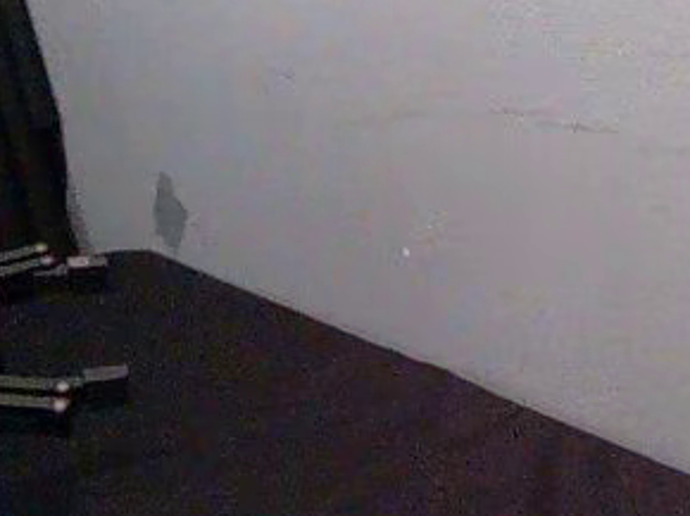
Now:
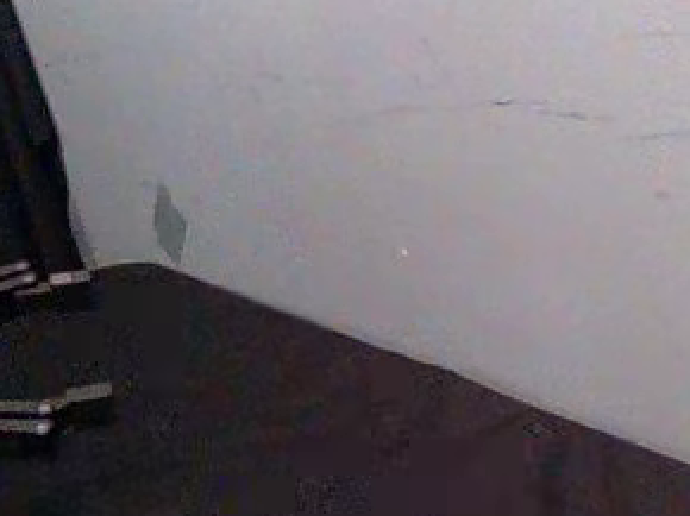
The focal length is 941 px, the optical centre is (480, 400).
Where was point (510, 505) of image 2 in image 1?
[505, 500]
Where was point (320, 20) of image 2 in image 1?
[335, 23]
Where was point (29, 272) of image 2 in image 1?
[47, 254]
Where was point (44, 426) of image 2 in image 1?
[61, 404]
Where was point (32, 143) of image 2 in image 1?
[33, 128]
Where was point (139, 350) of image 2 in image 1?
[139, 337]
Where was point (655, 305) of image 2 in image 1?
[651, 314]
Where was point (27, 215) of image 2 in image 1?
[26, 198]
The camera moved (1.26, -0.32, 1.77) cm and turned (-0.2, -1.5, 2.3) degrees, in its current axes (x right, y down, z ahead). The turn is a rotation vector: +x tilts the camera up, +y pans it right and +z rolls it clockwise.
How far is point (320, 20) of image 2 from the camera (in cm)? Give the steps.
In image 1: (335, 23)
Lens distortion: small
Without the rotation = (335, 23) rotated by (0.2, 1.5, -2.3) degrees = (345, 26)
Disparity in x = 345 − 320 = 25 px
Pixels from centre = 345 − 480 = -135 px
Depth = (focal length × move right − pixels from centre × move ahead) ÷ disparity = (941 × 1.26 − (-135) × 1.77) ÷ 25 = (1185.66 − (-238.95)) ÷ 25 = 1424.61 ÷ 25 = 57.0 cm
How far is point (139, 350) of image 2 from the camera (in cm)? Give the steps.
In image 1: (139, 337)
Lens distortion: small
Without the rotation = (139, 337) rotated by (0.2, 1.5, -2.3) degrees = (164, 347)
Disparity in x = 164 − 139 = 25 px
Pixels from centre = 164 − 480 = -316 px
Depth = (focal length × move right − pixels from centre × move ahead) ÷ disparity = (941 × 1.26 − (-316) × 1.77) ÷ 25 = (1185.66 − (-559.32)) ÷ 25 = 1744.98 ÷ 25 = 69.8 cm
